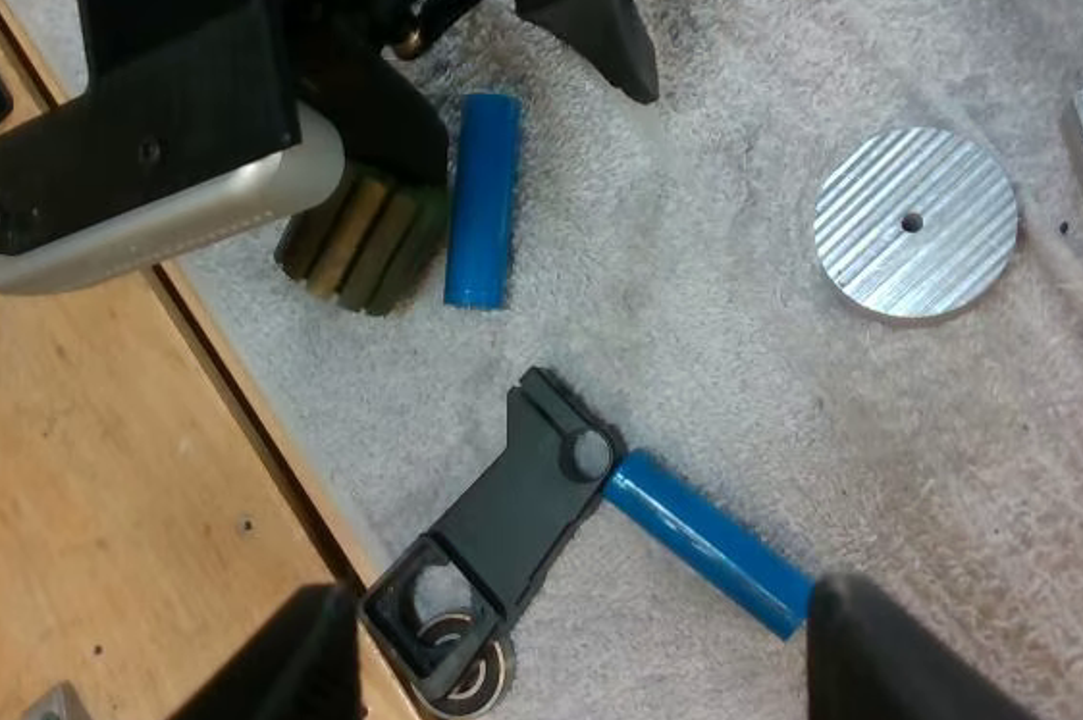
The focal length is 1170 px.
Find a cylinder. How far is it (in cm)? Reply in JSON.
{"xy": [484, 199], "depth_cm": 35.1}
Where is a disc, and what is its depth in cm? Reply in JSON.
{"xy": [912, 224], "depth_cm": 30.3}
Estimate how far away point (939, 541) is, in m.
0.319
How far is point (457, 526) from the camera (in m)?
0.348
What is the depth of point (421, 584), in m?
0.358
